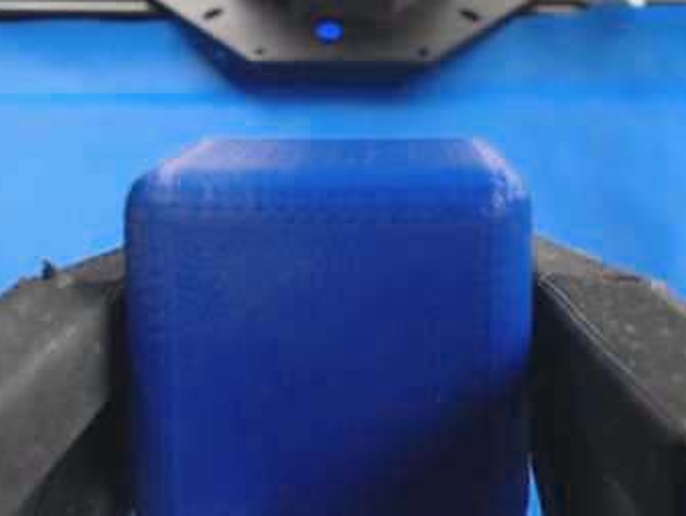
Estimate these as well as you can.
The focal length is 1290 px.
<question>Which is the more faraway one, point (317, 409) or point (76, 161)?</question>
<answer>point (76, 161)</answer>
<question>ok so point (256, 63) and point (224, 389), which one is further away from the camera in this shot</question>
<answer>point (256, 63)</answer>
<question>Depth to point (408, 122), please.</question>
<answer>61.1 cm</answer>
